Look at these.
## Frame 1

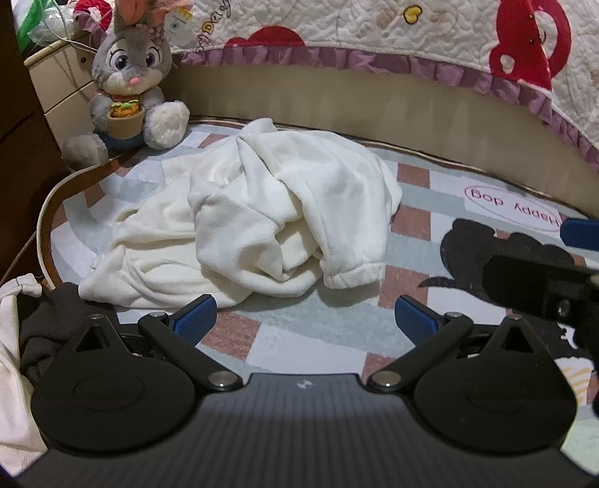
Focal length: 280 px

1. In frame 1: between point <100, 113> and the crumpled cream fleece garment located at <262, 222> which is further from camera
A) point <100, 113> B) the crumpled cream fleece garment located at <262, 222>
A)
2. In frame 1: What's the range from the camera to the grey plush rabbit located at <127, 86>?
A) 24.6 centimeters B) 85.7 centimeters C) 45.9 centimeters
C)
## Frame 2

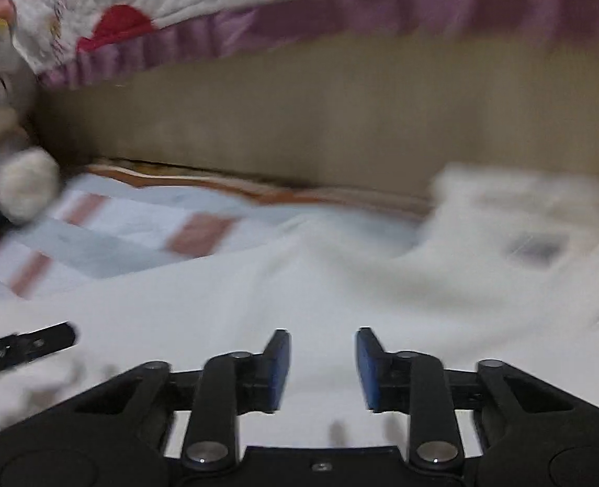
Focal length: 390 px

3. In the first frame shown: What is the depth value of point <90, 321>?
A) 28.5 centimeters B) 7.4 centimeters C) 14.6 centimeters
B)
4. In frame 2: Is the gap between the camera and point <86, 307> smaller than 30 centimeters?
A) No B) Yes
A)
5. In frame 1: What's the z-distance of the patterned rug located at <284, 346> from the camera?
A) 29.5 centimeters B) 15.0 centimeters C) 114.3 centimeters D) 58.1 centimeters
A)
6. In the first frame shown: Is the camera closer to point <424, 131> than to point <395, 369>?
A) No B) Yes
A)
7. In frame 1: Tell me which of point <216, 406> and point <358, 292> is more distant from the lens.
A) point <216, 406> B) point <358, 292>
B)
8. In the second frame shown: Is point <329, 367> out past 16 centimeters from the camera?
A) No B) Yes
B)
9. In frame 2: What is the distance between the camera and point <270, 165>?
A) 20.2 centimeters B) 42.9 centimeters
B)
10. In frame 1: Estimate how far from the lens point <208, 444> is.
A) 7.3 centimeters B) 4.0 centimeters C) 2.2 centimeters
B)
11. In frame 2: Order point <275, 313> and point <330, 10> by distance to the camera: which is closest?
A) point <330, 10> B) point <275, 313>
A)
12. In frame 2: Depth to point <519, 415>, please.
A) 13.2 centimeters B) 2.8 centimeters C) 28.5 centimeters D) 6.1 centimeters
D)
